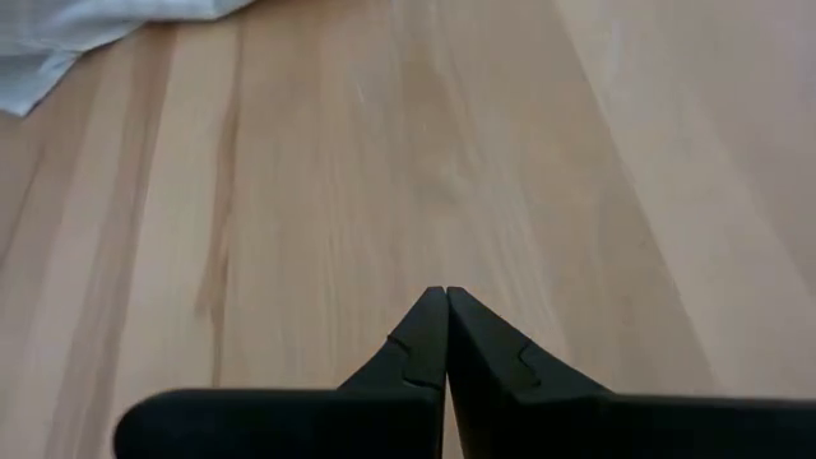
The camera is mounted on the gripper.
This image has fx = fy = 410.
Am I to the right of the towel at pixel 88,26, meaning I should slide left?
Yes
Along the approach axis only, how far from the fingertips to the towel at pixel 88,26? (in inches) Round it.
7 in in the pointing direction.
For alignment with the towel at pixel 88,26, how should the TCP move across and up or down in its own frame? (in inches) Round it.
You'd move 8 in to the left and 3 in up.
